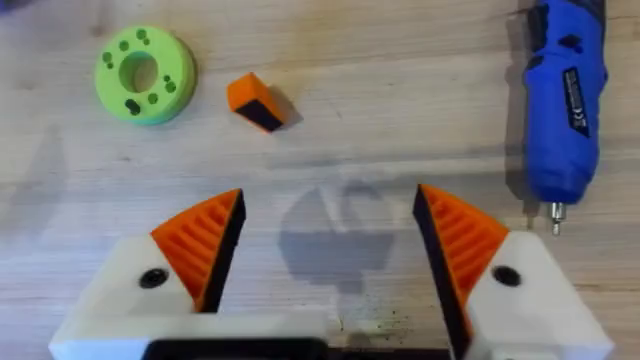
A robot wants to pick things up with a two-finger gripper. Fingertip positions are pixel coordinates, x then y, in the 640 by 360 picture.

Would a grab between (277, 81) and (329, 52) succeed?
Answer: No

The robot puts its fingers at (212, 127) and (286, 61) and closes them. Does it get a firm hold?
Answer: Yes

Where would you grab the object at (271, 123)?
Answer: [[227, 114], [280, 87]]

